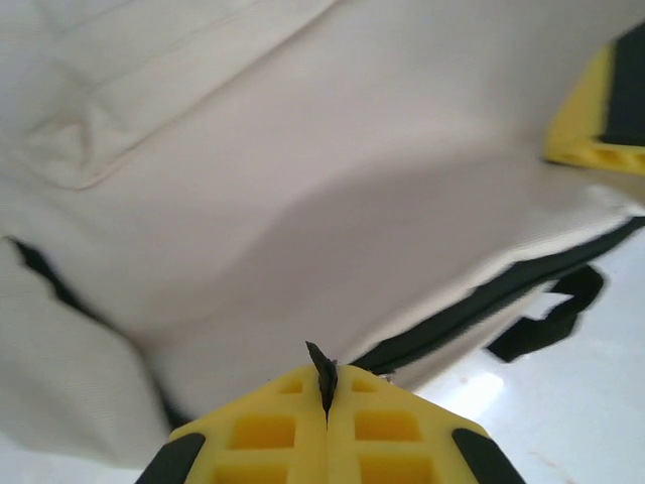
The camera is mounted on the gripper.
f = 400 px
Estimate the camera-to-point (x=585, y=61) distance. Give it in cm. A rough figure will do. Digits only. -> 20
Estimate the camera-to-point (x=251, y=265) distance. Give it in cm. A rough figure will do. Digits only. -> 17
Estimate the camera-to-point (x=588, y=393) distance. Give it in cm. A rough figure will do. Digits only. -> 19
